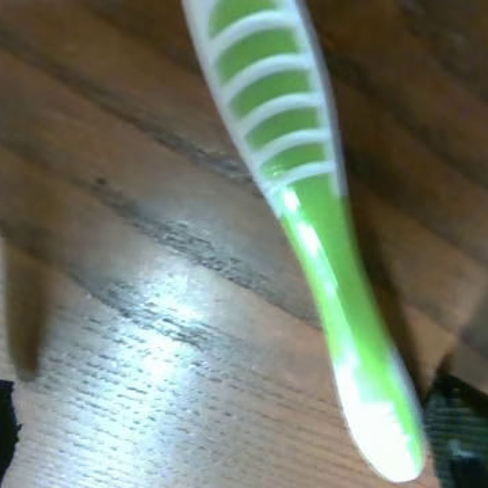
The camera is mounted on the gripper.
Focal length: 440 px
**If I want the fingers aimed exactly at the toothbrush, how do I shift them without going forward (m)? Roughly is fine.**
Go 0.01 m right and 0.07 m up.

